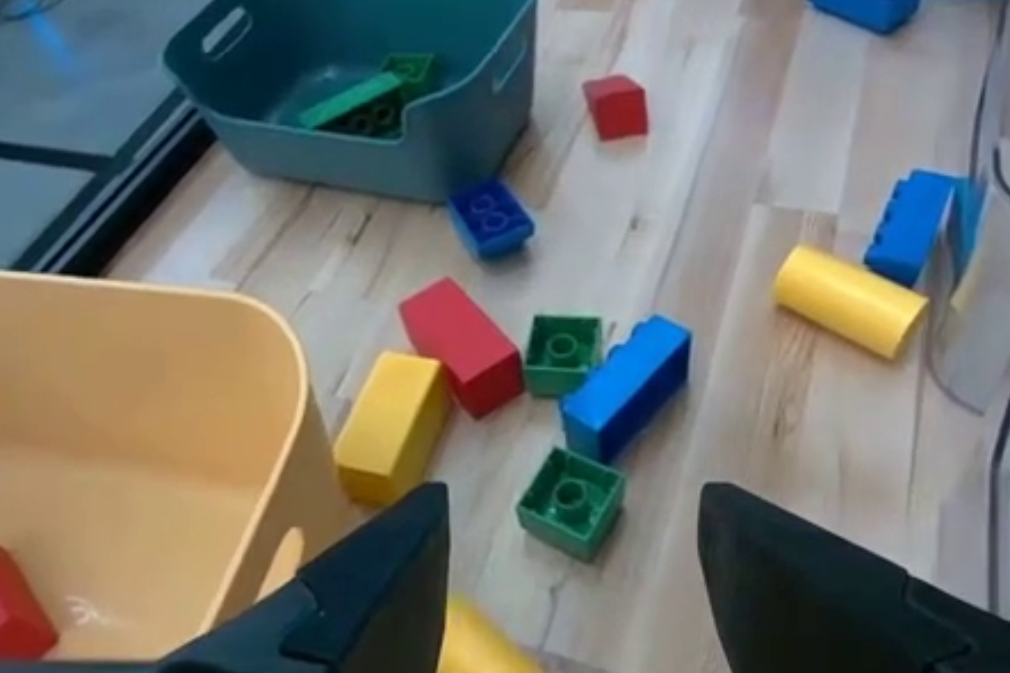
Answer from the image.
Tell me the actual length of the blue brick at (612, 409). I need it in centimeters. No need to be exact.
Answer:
around 7 centimeters
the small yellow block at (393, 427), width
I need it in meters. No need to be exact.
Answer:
around 0.04 meters
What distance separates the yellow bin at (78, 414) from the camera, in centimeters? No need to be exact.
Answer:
around 32 centimeters
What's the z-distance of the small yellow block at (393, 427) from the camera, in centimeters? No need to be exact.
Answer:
around 31 centimeters
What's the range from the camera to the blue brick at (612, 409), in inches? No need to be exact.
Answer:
around 12 inches
